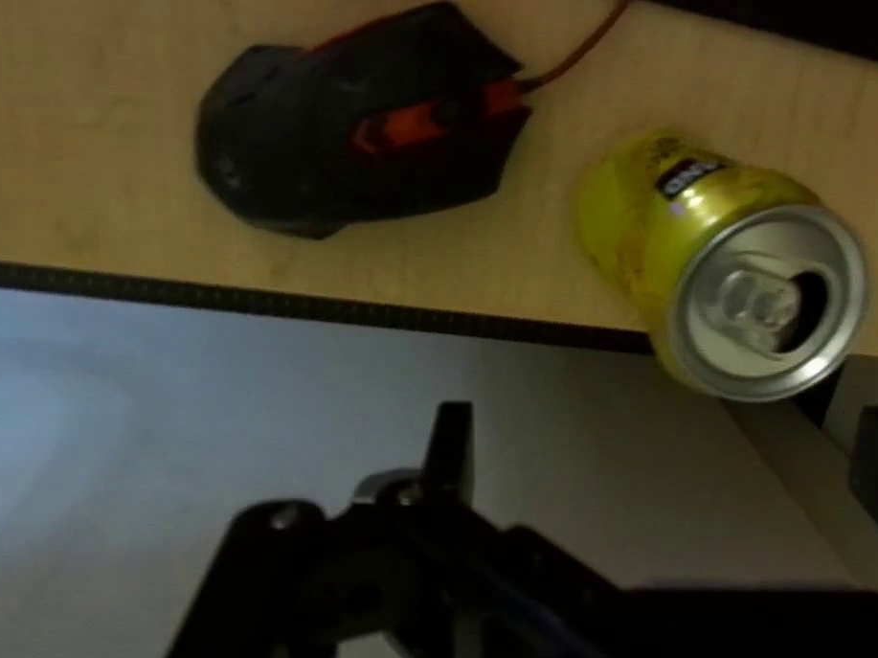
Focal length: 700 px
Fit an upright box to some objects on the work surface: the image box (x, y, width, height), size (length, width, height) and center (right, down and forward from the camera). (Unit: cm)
- yellow soda can: [575, 130, 293, 272], [5.2, 5.0, 12.4], [7.5, -3.0, 21.3] cm

